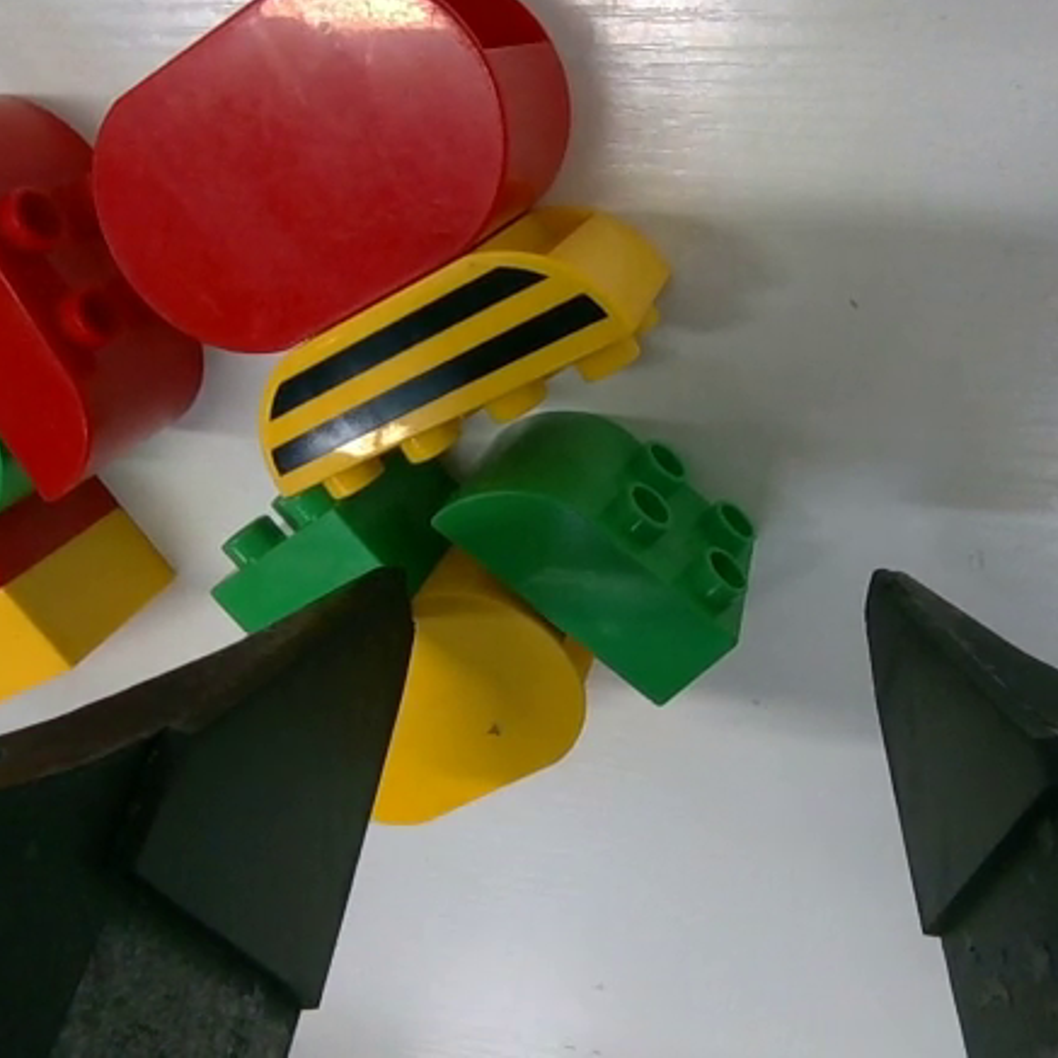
Which way across the photo must the green rounded lego at <604, 550> be dragged so that it reaches the striped yellow wedge? Pick right or left.
[A] right
[B] left
[B] left

With fingers that open to 4cm, is the striped yellow wedge narrow enough for the gripper to close around it?
[A] Yes
[B] No
[A] Yes

Horizontal direction for moving the green rounded lego at <604, 550> to the green brick at <313, 555>? (left/right)
[A] right
[B] left
[B] left

Image question: is the green brick at <313, 555> up or down from the striped yellow wedge?
[A] up
[B] down
[B] down

Against the green rounded lego at <604, 550>, is the striped yellow wedge down or up in the picture?
[A] down
[B] up
[B] up

